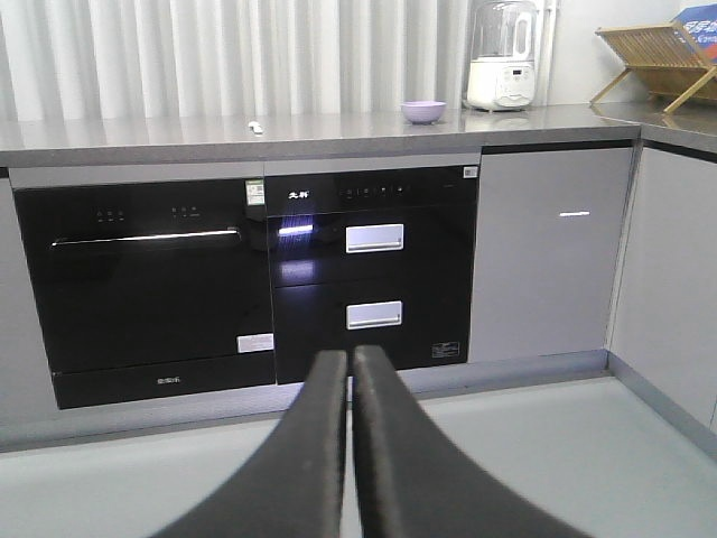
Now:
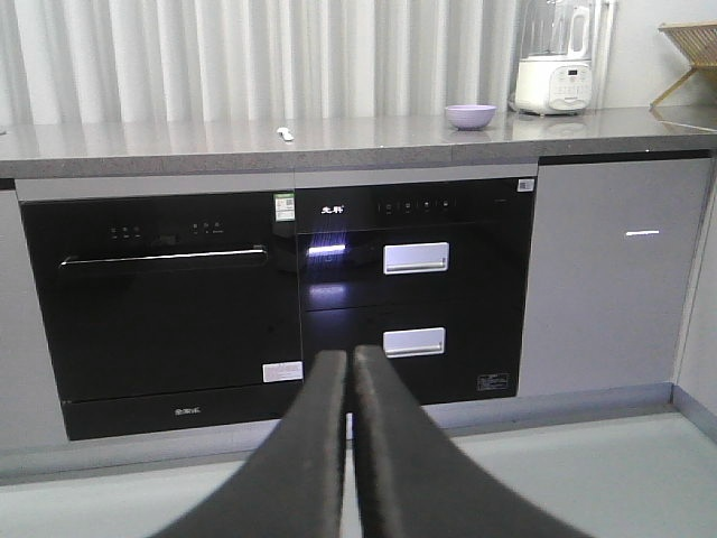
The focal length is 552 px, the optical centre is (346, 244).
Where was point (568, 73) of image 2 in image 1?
[513, 73]
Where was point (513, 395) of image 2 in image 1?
[464, 361]
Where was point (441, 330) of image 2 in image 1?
[399, 303]
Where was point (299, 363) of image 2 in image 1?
[271, 335]
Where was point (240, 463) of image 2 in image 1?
[218, 428]
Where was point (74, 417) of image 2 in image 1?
[63, 388]
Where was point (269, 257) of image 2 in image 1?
[242, 237]
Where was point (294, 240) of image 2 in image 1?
[264, 222]
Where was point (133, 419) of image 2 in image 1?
[119, 389]
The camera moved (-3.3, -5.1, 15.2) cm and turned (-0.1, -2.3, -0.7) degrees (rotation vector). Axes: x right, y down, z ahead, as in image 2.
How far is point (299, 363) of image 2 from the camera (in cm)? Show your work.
Match in image 1: (271, 335)
Lens distortion: small
Without the rotation = (271, 335) rotated by (0.1, 2.3, 0.7) degrees = (292, 333)
Shift in y = 333 - 363 = -30 px
Pixels from centre = 333 - 244 = 89 px
Depth = (focal length · move down - pixels from centre · move ahead) / shift = (552 · (-5.1) - 89 · 15.2) / (-30) = (-2815.2 - 1352.8) / (-30) = -4168 / (-30) = 138.9 cm
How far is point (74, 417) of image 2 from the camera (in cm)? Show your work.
Match in image 1: (63, 388)
Lens distortion: small
Without the rotation = (63, 388) rotated by (0.1, 2.3, 0.7) degrees = (89, 381)
Shift in y = 381 - 417 = -36 px
Pixels from centre = 381 - 244 = 137 px
Depth = (focal length · move down - pixels from centre · move ahead) / shift = (552 · (-5.1) - 137 · 15.2) / (-36) = (-2815.2 - 2082.4) / (-36) = -4897.6 / (-36) = 136.0 cm
